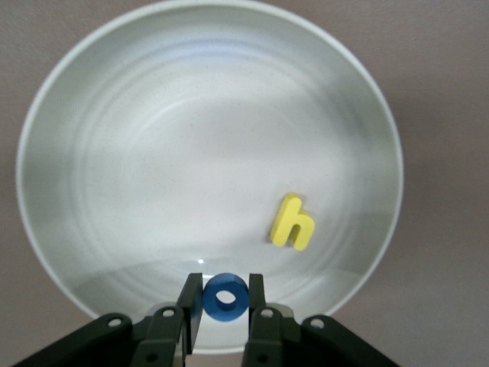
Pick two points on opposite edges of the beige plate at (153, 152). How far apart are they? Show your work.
Actual size ≈ 18.9 cm
Edge pixels: (17, 160), (402, 160)
Apparent size = 402 − 17 = 385 px
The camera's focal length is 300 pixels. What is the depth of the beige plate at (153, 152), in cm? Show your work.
Distance = focal length × actual size ÷ apparent size = 300 × 18.9 ÷ 385 = 14.7 cm
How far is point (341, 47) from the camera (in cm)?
13.2
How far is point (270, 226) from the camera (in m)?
0.185
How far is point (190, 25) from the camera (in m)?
0.133
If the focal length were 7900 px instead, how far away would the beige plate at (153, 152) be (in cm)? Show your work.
Distance = focal length × actual size ÷ apparent size = 7900 × 18.9 ÷ 385 = 387.8 cm
